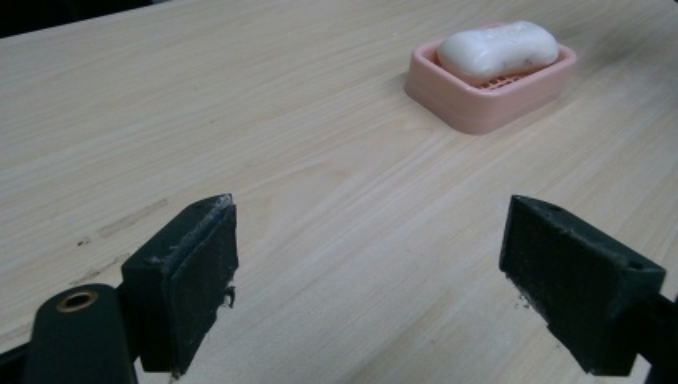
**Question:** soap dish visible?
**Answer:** yep

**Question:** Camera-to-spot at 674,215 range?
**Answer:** 21.3 cm

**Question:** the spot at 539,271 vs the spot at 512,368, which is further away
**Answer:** the spot at 512,368

